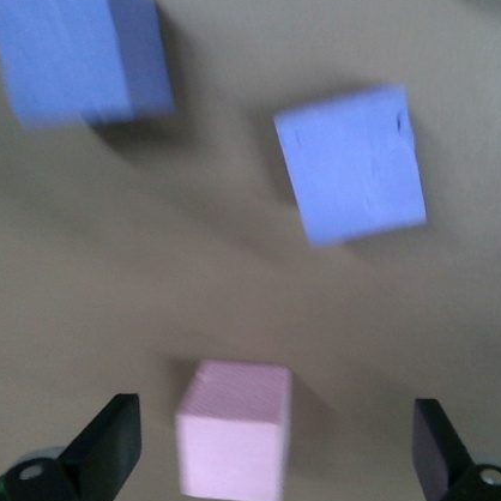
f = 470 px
How far is the pink block @ (233, 417) from the end of the gripper fingers? (in centimetres) A rough figure will do.
12 cm
image from the wrist: is it up or down to get on the purple block @ (346, 145)
Up
Approach-axis distance from fingertips to the purple block @ (346, 145), please. (in centimetres) A rough figure will do.
6 cm
The gripper must shift which way to line up with the purple block @ (346, 145), left or right?
Right
